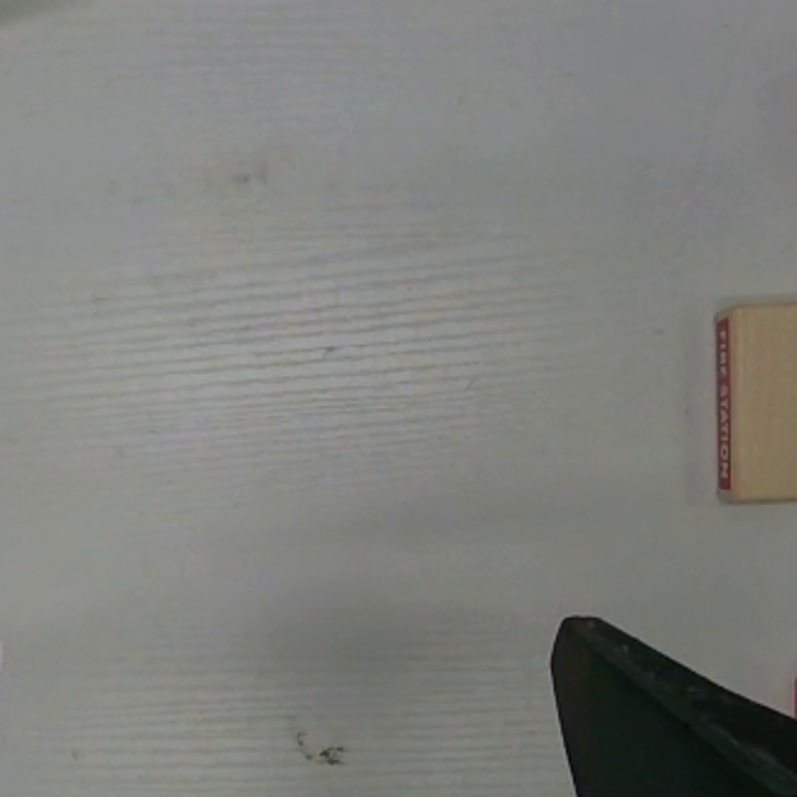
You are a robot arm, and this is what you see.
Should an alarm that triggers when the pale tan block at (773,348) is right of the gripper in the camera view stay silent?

no

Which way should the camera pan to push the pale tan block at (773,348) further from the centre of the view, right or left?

left

